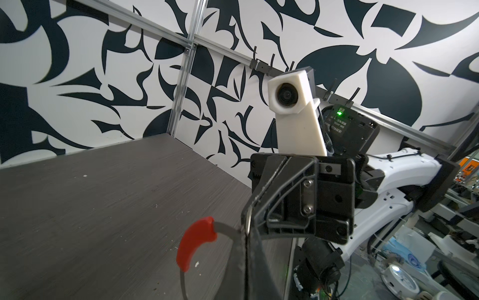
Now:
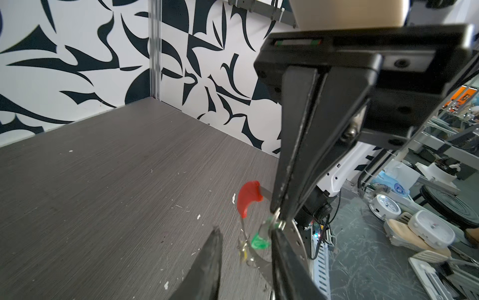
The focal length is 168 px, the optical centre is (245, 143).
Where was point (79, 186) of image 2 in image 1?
[84, 212]
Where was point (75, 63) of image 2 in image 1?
[112, 99]
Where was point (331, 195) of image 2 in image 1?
[343, 257]
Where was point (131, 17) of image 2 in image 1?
[167, 68]
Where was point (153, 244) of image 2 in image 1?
[144, 291]
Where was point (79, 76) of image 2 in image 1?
[111, 109]
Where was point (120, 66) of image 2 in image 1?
[147, 104]
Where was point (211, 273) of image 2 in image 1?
on the gripper
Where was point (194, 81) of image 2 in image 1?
[209, 124]
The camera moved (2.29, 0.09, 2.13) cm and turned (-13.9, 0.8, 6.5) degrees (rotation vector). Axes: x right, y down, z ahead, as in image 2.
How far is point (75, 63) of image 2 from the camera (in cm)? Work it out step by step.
Same point in image 1: (112, 99)
Lens distortion: small, but non-square pixels can throw off triangulation
Depth ≈ 51.3 cm
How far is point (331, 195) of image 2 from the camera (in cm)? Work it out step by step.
Same point in image 1: (343, 257)
Lens distortion: small, but non-square pixels can throw off triangulation
Depth ≈ 40.0 cm
